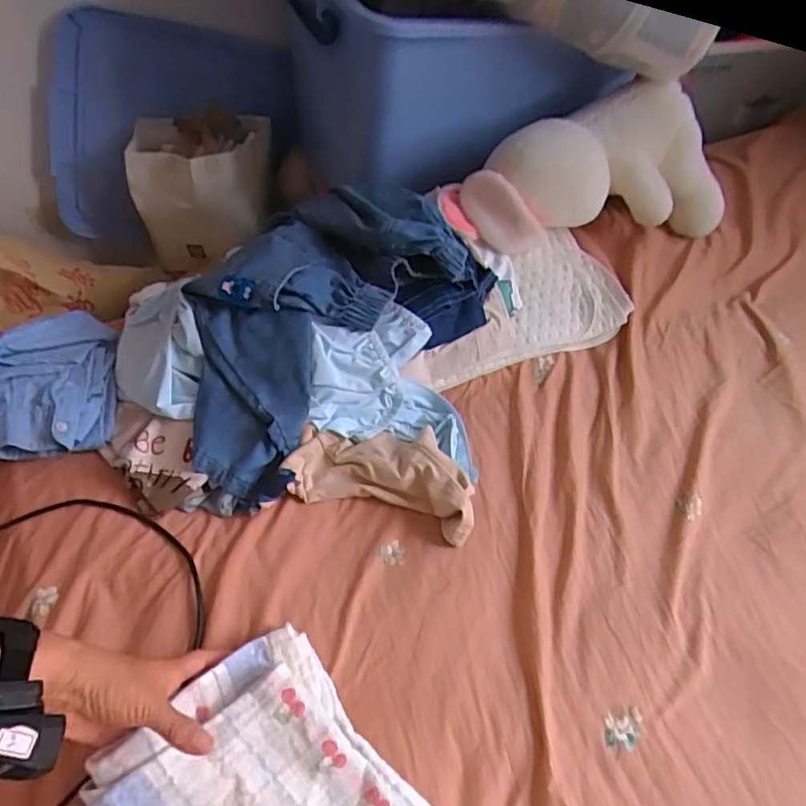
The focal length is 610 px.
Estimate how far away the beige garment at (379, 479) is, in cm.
62.4
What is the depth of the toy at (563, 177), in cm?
80.7
